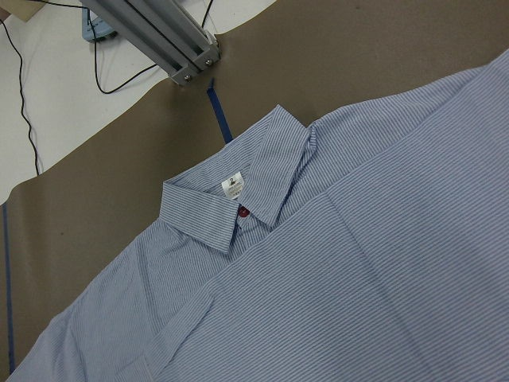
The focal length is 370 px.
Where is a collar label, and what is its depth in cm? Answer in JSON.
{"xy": [232, 186], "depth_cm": 39.5}
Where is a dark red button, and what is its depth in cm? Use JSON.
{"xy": [242, 211], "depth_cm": 37.8}
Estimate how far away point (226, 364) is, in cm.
34.2
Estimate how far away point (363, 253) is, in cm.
31.3
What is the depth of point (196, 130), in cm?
44.1
